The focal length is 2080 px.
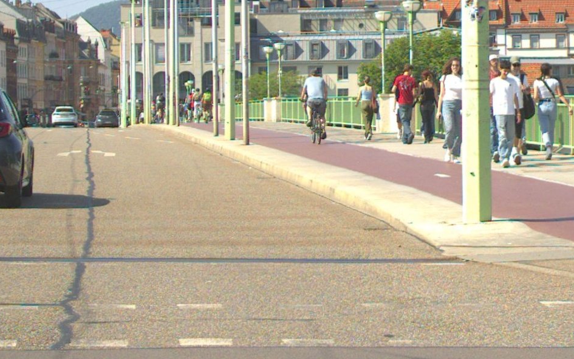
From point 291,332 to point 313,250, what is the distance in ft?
19.7

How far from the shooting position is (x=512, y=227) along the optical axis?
2012 cm

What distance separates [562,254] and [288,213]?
5616mm

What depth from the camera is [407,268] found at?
54.7 feet

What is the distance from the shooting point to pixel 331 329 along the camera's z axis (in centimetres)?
1271

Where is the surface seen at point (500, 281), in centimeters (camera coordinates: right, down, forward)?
(161, 76, 1572)

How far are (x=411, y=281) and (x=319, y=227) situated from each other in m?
5.45

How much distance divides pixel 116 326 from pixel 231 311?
1036 millimetres

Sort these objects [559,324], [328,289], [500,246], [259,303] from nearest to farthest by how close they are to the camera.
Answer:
[559,324] < [259,303] < [328,289] < [500,246]

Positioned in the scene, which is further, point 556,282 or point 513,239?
point 513,239

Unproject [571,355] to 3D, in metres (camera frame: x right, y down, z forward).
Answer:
(1.60, 0.98, 11.69)

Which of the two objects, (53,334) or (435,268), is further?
(435,268)

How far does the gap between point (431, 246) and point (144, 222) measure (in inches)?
152

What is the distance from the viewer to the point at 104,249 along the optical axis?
723 inches

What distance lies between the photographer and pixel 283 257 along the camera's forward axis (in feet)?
58.2

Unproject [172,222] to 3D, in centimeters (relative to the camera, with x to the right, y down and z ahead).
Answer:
(-119, 44, 2159)

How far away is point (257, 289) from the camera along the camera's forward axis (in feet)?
49.1

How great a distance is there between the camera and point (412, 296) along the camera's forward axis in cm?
1461

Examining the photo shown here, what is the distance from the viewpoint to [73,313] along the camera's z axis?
1349cm

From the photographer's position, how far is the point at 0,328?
12617mm

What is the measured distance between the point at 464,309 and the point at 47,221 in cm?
843

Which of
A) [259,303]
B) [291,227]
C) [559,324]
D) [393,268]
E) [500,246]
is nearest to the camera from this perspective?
[559,324]

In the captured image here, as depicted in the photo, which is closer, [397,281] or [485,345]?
[485,345]
